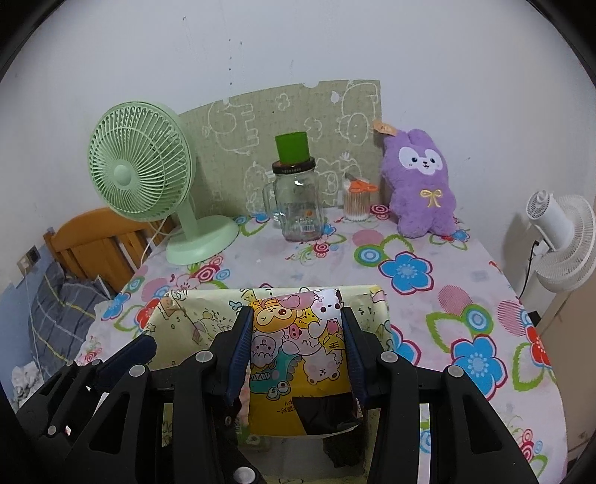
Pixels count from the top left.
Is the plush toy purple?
Yes, the plush toy is purple.
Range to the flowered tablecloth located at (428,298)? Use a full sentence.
From the viewpoint of this photo, the flowered tablecloth located at (428,298) is 261 millimeters away.
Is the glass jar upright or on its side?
The glass jar is upright.
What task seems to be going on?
Moving a yellow cartoon-print packet
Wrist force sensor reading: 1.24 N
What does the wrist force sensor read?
The wrist force sensor reads 1.24 N.
